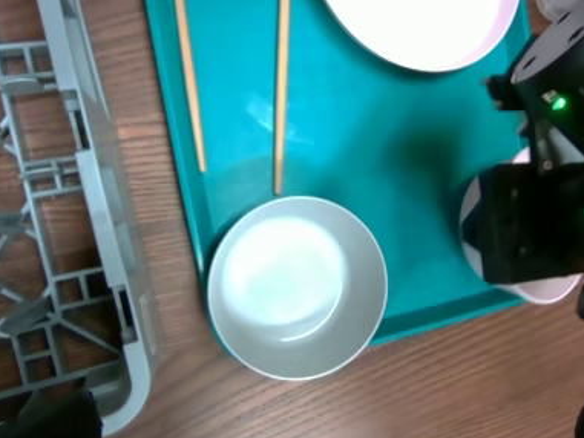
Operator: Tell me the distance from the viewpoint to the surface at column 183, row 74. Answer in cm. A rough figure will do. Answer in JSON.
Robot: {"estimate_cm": 35}
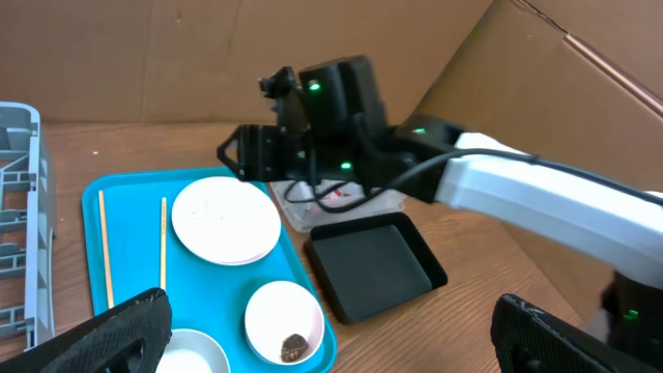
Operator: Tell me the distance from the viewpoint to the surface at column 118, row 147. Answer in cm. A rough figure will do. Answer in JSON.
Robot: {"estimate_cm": 61}
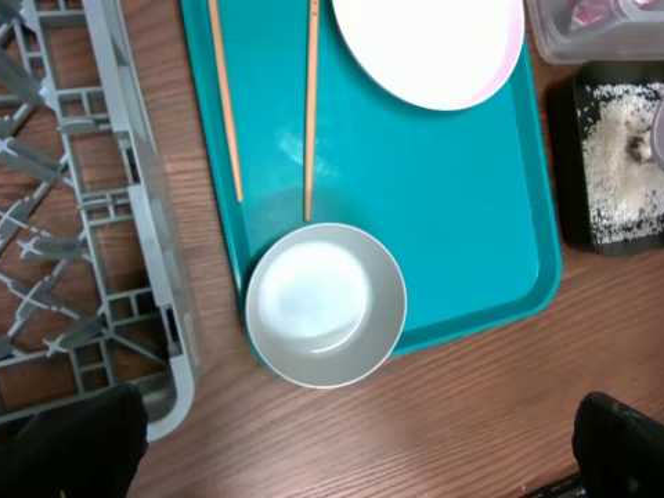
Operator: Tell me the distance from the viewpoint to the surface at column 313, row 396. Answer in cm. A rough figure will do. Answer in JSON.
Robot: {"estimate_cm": 37}
